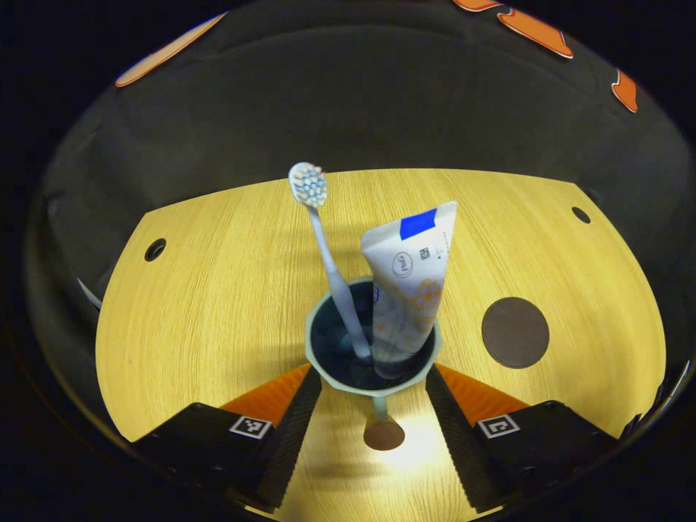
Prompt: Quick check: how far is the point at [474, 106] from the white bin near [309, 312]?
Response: I don't see any white bin in this image.

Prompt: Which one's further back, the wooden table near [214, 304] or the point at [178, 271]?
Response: The point at [178, 271].

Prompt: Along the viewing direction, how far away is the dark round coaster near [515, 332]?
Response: Approx. 21cm.

